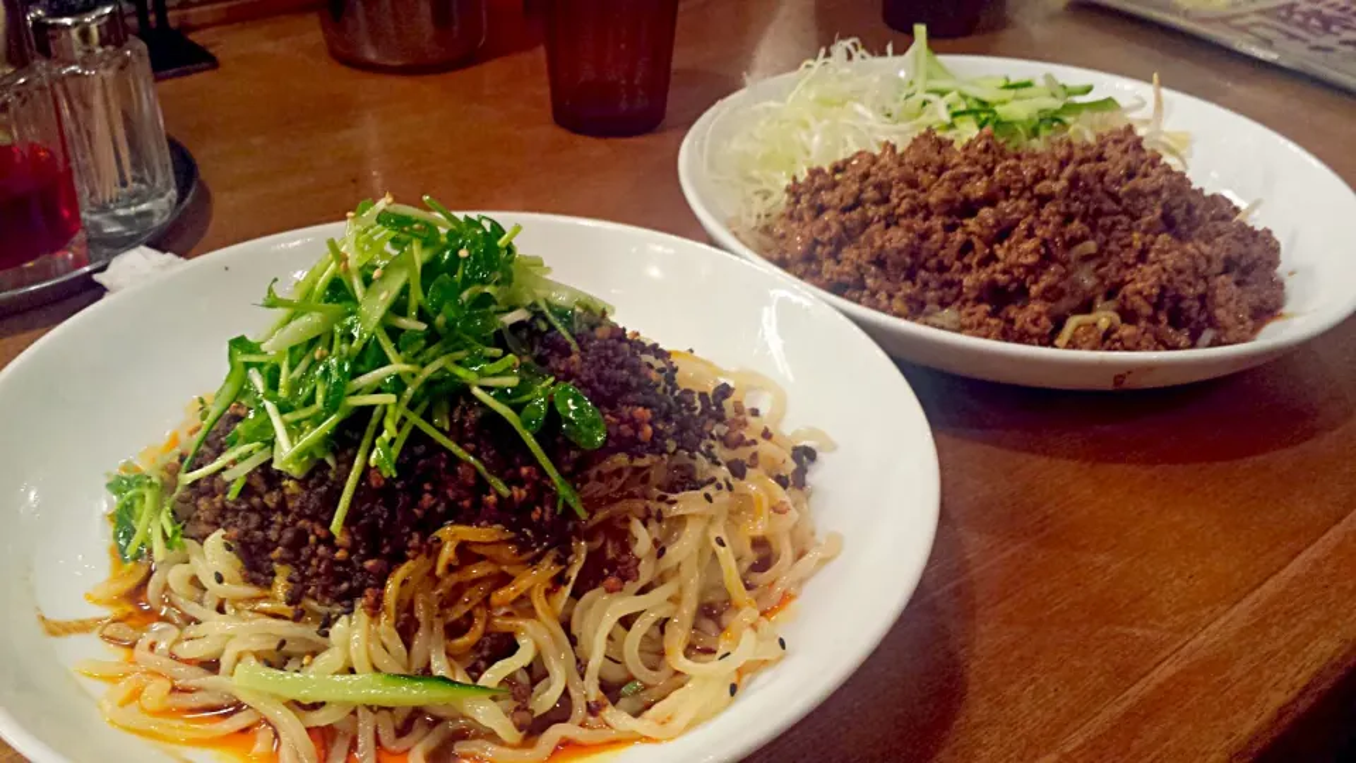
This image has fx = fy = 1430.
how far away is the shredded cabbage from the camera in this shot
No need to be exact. approx. 54 centimetres
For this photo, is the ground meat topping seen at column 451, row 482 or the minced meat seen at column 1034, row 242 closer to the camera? the ground meat topping
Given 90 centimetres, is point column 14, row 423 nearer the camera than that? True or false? true
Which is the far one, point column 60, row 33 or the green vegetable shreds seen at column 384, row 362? point column 60, row 33
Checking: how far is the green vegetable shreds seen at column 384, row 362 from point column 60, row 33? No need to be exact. approx. 25 centimetres
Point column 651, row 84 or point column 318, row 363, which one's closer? point column 318, row 363
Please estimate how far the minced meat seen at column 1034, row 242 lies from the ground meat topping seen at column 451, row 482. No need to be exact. approx. 19 centimetres
